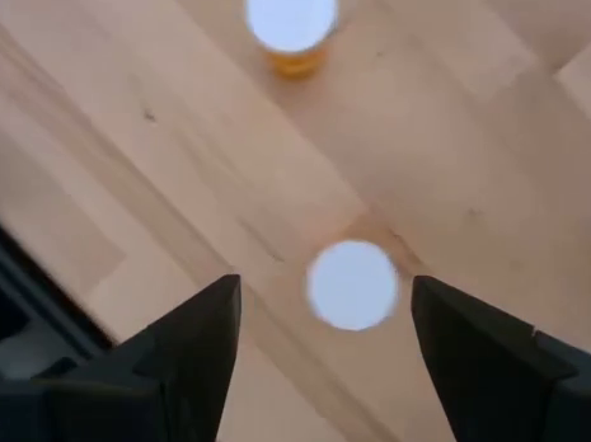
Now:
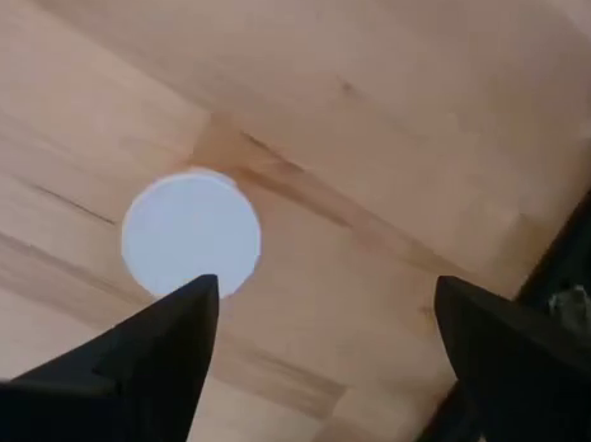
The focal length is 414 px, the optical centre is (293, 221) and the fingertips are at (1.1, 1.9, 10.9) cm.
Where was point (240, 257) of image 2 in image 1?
[375, 307]
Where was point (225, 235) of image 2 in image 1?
[371, 289]
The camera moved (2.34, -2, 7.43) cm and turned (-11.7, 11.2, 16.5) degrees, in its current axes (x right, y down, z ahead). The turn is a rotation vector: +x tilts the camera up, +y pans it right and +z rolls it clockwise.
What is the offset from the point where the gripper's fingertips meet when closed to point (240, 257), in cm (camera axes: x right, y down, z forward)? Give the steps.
Same point in image 1: (375, 307)
Lens distortion: small
Without the rotation = (375, 307) rotated by (11.7, -11.2, -16.5) degrees = (301, 207)
Parallax in x = 301 - 240 = 61 px
Pixels from centre = 301 - 293 = 8 px
Depth = (focal length · move right - pixels from centre · move ahead) / parallax = (414 · 2.34 - 8 · 7.43) / 61 = (968.76 - 59.44) / 61 = 909.32 / 61 = 14.9 cm
Right of the camera = (x - centre x) · depth / focal length = (240 - 293) · 14.9 / 414 = -1.9 cm
Down from the camera = (y - centre y) · depth / focal length = (257 - 221) · 14.9 / 414 = 1.3 cm
Offset = (right, down, depth) - fingertips = (-1.9, 1.3, 14.9) - (1.1, 1.9, 10.9) = (-3.0, -0.6, 4.0) cm
Would closing now pinch that exact spot? no
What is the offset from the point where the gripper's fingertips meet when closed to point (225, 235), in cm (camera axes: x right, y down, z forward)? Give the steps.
Same point in image 1: (371, 289)
Lens distortion: small
Without the rotation = (371, 289) rotated by (11.7, -11.2, -16.5) degrees = (293, 191)
Parallax in x = 293 - 225 = 68 px
Pixels from centre = 293 - 293 = 0 px
Depth = (focal length · move right - pixels from centre · move ahead) / parallax = (414 · 2.34 - 0 · 7.43) / 68 = (968.76 - 0) / 68 = 968.76 / 68 = 14.2 cm
Right of the camera = (x - centre x) · depth / focal length = (225 - 293) · 14.2 / 414 = -2.3 cm
Down from the camera = (y - centre y) · depth / focal length = (235 - 221) · 14.2 / 414 = 0.5 cm
Offset = (right, down, depth) - fingertips = (-2.3, 0.5, 14.2) - (1.1, 1.9, 10.9) = (-3.4, -1.4, 3.3) cm
Would closing now pinch that exact spot? no
